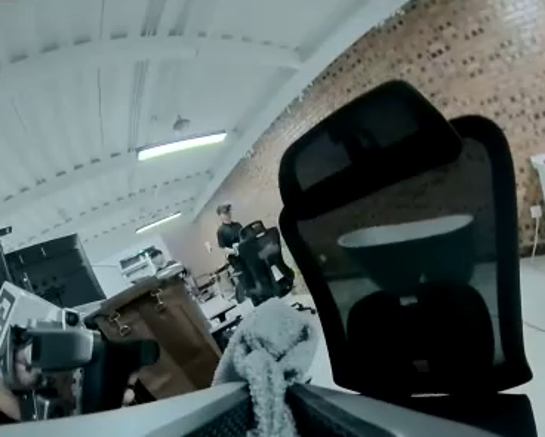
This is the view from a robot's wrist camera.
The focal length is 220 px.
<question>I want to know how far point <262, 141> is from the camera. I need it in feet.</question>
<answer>approx. 11.3 feet</answer>
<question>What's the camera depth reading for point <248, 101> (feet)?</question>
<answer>approx. 10.3 feet</answer>
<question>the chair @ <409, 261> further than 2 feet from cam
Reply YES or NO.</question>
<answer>NO</answer>
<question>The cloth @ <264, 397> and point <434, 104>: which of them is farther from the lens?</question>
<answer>point <434, 104></answer>
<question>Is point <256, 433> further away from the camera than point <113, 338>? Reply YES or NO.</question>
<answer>NO</answer>
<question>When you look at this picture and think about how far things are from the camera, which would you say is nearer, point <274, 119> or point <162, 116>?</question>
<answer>point <162, 116></answer>
